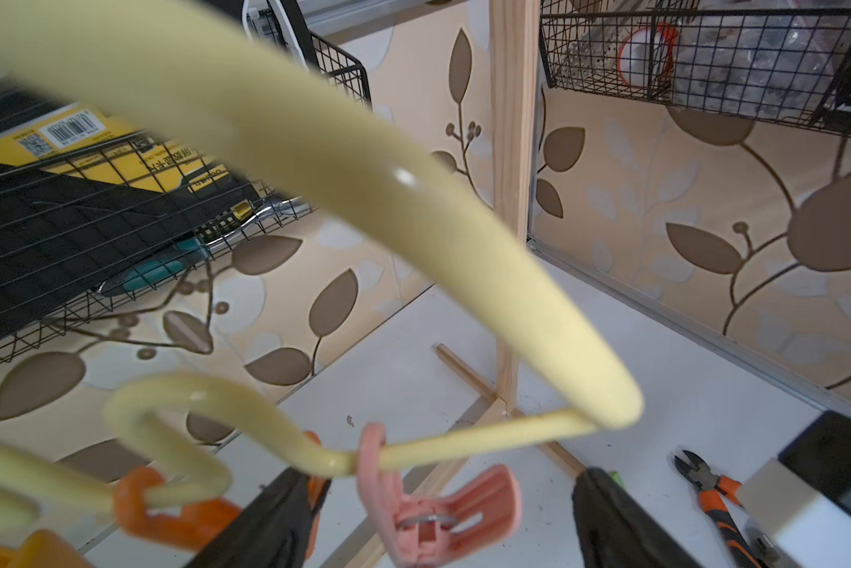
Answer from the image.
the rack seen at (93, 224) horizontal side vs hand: left
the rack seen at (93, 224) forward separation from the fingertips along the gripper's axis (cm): 12
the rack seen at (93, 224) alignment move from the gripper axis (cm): left by 19, then up by 4
